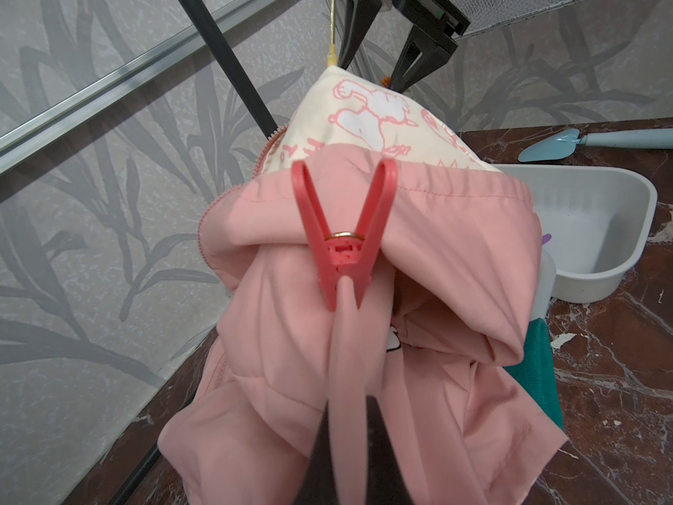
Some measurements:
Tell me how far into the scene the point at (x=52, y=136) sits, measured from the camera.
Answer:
Roughly 423 mm from the viewpoint.
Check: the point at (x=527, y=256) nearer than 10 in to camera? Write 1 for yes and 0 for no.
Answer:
1
